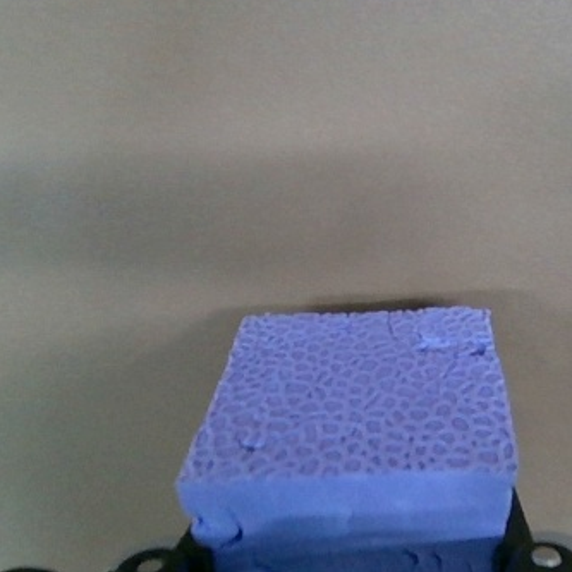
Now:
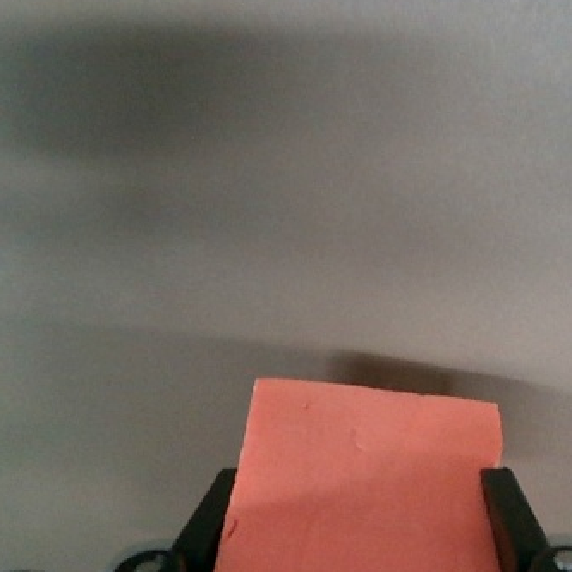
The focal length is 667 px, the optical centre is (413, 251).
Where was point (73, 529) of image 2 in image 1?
out of view
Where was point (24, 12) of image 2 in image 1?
out of view
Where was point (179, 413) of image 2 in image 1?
out of view
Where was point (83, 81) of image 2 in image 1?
out of view
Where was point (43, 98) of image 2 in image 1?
out of view
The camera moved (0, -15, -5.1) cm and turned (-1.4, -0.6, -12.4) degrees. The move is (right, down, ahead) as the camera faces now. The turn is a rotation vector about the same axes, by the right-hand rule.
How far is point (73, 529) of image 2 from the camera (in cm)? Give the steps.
Same point in image 1: out of view, so can't triangulate
Depth by eye ≈ 22.3 cm
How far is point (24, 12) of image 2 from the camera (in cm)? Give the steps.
Same point in image 1: out of view, so can't triangulate
Depth by eye ≈ 16.5 cm
